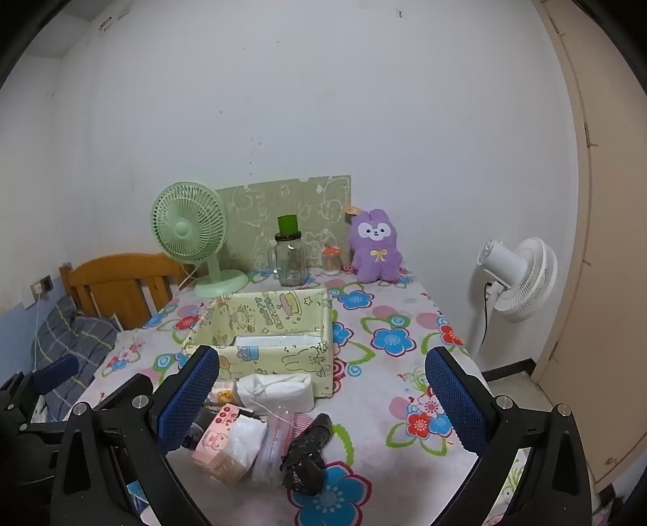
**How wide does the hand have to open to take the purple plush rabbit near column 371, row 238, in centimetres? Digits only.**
12.0

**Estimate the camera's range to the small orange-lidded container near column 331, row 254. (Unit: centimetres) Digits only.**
68.9

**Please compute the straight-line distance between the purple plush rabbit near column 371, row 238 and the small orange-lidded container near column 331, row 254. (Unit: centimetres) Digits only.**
12.0

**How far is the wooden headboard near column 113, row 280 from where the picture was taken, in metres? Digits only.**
0.802

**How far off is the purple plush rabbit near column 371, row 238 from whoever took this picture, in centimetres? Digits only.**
65.7

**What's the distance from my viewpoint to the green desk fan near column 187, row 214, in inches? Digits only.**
20.5

